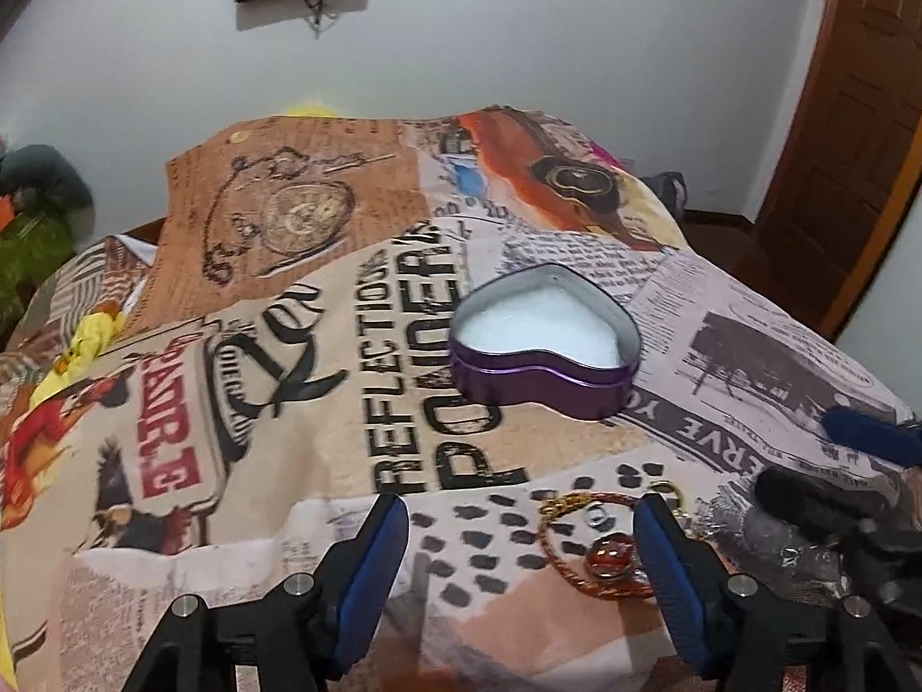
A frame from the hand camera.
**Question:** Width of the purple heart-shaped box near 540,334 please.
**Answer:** 9.8 cm

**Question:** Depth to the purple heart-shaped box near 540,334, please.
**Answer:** 22.1 cm

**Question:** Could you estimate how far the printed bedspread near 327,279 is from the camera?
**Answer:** 30.4 cm

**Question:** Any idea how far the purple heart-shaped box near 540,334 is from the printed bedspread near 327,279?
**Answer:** 19.5 cm

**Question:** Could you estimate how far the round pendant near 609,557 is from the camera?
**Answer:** 15.2 cm

